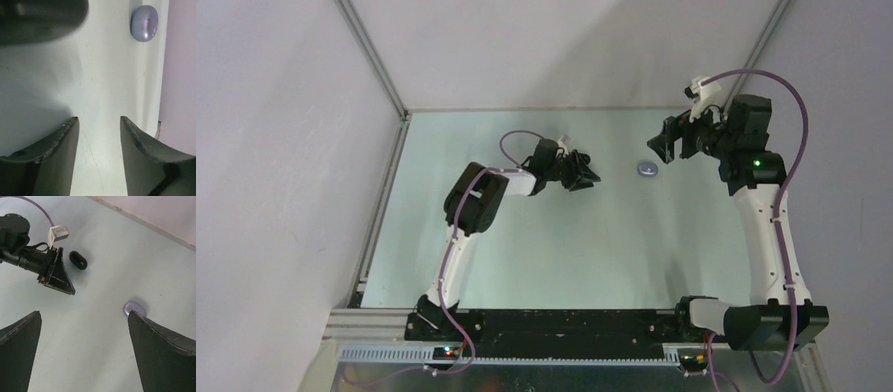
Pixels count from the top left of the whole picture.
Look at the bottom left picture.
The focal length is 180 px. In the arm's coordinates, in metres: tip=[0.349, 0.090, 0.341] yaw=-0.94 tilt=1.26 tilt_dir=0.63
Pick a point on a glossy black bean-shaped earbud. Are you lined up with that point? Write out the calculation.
Glossy black bean-shaped earbud: at (78, 260)
Spot straight below the gripper: (87, 347)
Offset right in the picture ~ -0.024 m
Offset up in the picture ~ 0.239 m
Picture right, in the arm's axes = (cos(yaw), sin(yaw)) = (cos(-0.94), sin(-0.94)) = (0.590, -0.808)
Picture up, in the arm's axes = (-sin(yaw), cos(yaw)) = (0.808, 0.590)
Move = offset right * picture right + offset up * picture up = -0.024 * (0.590, -0.808) + 0.239 * (0.808, 0.590) = (0.179, 0.160) m
New position = tip + move = (0.349, 0.090) + (0.179, 0.160) = (0.528, 0.250) m
Distance to move = sqrt(0.179**2 + 0.160**2) = 0.240 m
Lined up (within 0.02 m)? 0.240 >= 0.02, so no
